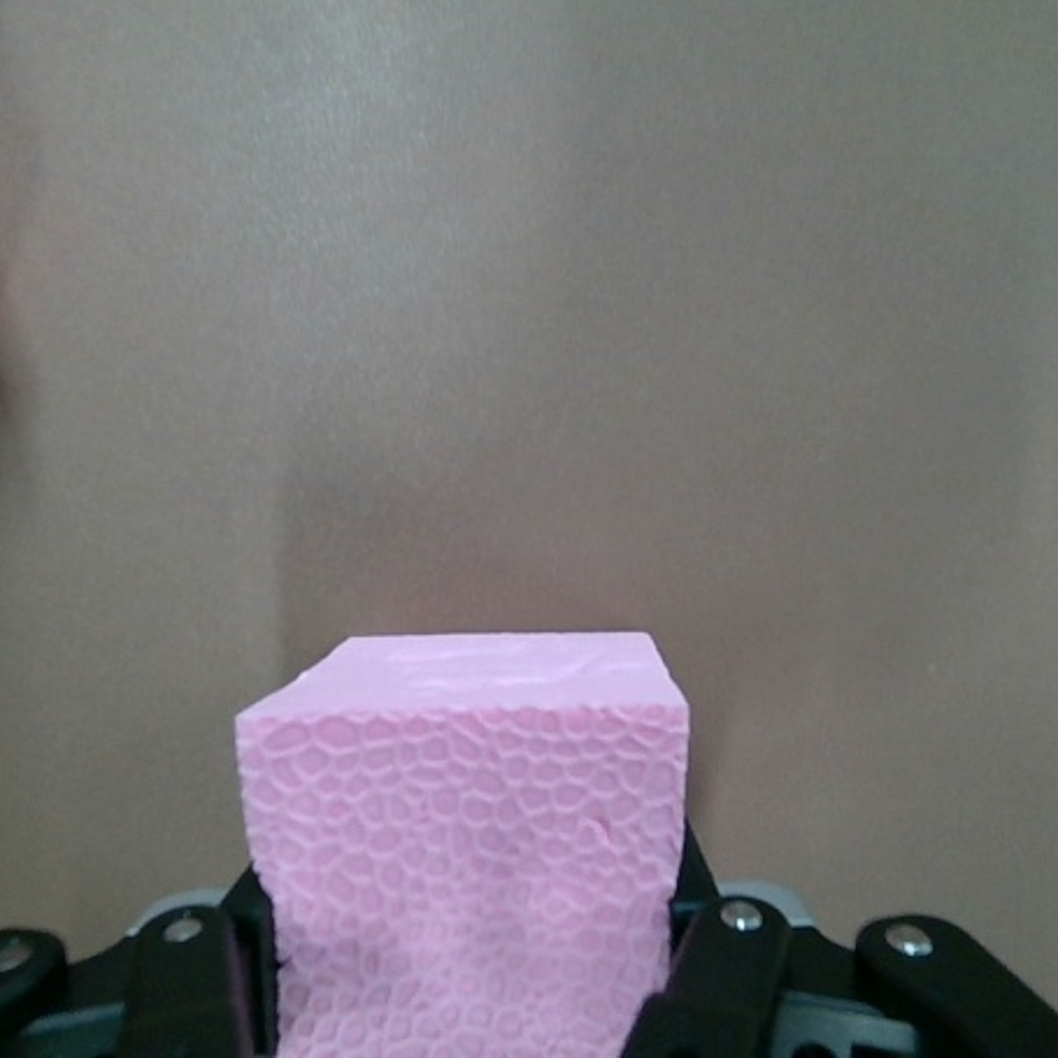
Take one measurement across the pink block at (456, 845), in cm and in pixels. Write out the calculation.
Real span ≈ 5.6 cm
Edge pixels: (252, 845), (680, 845)
Span in the image = 680 - 252 = 428 px
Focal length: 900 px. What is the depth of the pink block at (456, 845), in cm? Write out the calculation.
Distance from the camera = focal length * real span / span in the image = 900 * 5.6 / 428 = 11.8 cm
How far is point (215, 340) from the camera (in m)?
0.18
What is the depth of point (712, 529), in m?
0.18
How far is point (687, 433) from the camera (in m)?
0.18
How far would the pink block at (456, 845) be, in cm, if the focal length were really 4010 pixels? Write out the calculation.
Distance from the camera = focal length * real span / span in the image = 4010 * 5.6 / 428 = 52.5 cm
